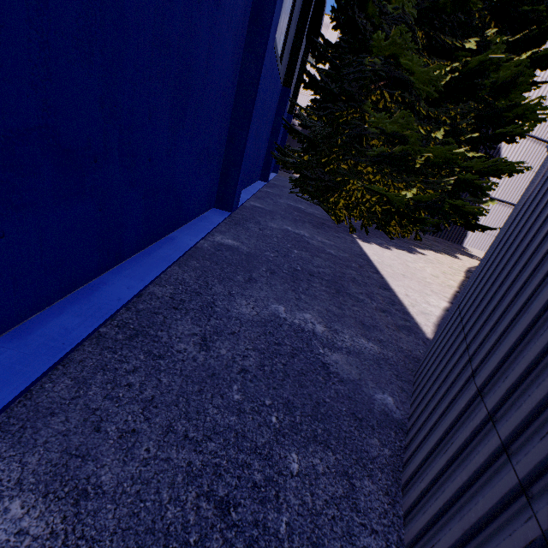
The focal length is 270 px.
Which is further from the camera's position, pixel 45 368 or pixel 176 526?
pixel 45 368

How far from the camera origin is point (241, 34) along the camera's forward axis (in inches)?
224

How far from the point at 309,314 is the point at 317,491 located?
7.26 feet

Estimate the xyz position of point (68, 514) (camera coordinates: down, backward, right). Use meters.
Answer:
(1.20, -1.37, -1.02)

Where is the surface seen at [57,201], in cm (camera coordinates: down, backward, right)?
(-60, -228, -180)

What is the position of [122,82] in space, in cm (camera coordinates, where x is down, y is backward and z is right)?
(-184, -263, -146)

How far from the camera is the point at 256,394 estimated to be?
92.1 inches

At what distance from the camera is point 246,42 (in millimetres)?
6090

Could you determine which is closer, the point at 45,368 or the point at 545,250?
the point at 545,250

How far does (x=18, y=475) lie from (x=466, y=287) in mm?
4181

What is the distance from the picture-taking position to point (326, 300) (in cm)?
435

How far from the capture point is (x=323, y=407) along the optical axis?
241cm

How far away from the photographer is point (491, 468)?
1.25 metres

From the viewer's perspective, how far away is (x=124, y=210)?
10.8 feet

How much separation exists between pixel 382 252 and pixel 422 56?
236 inches

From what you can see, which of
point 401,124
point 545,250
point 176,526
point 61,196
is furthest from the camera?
point 401,124

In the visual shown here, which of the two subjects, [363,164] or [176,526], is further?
[363,164]

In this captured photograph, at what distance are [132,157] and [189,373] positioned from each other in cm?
250

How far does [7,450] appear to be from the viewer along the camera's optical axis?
60.1 inches

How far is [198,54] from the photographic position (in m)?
4.04

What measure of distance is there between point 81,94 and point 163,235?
2.60 meters

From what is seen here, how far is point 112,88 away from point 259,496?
3.48 metres

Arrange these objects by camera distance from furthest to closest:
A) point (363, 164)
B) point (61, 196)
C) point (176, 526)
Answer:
point (363, 164), point (61, 196), point (176, 526)
